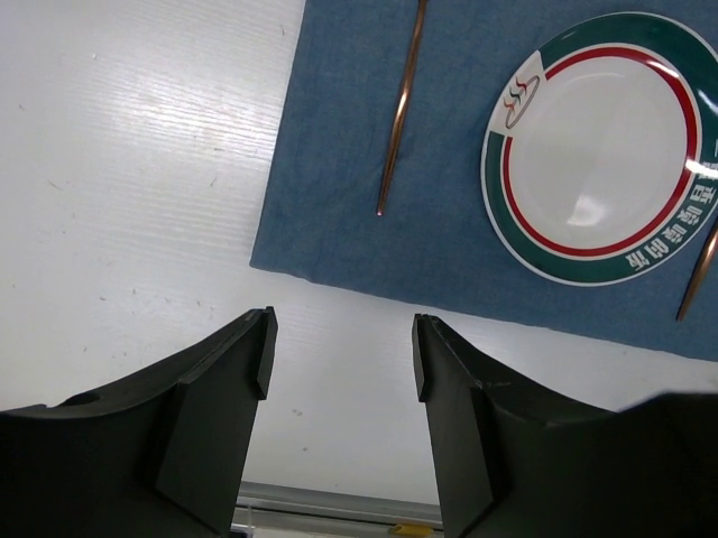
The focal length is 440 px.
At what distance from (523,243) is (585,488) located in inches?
12.92

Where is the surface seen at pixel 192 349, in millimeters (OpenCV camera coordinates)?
(-41, 19, 108)

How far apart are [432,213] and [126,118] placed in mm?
239

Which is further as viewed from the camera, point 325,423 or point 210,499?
point 325,423

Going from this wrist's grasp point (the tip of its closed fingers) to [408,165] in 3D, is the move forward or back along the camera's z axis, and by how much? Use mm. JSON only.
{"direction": "forward", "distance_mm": 188}

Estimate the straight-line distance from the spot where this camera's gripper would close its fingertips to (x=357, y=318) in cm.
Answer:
22.8

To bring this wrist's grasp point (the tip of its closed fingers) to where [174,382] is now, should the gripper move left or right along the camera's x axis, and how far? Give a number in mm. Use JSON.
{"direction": "left", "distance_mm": 30}

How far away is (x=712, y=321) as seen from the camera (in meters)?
0.398

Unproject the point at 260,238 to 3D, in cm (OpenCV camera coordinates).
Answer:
(-7.7, -2.7, 34.5)

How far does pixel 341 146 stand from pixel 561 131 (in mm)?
170

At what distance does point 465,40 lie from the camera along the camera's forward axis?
31.4 cm

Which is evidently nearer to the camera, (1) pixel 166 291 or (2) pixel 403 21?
(2) pixel 403 21

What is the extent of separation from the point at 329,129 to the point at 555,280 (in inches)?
8.50

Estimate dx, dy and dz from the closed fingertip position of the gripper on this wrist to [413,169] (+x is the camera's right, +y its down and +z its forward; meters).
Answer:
(0.048, -0.096, 0.189)

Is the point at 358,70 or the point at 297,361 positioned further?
the point at 297,361

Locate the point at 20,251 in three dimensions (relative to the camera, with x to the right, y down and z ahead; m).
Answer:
(-0.264, -0.017, 0.340)

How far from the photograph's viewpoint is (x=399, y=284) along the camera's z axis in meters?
0.365

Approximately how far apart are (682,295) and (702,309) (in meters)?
0.026

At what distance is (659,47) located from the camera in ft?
1.045

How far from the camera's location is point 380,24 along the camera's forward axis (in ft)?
1.010

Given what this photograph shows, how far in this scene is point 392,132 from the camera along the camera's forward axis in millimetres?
329

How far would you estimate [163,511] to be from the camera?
0.077 m

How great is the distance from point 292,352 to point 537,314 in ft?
0.706

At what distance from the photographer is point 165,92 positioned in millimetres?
315

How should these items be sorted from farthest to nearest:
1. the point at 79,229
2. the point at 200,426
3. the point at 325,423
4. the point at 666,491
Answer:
the point at 325,423 > the point at 79,229 > the point at 200,426 > the point at 666,491

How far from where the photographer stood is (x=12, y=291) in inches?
13.69

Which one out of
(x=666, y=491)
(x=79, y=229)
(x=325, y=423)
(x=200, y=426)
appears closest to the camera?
(x=666, y=491)
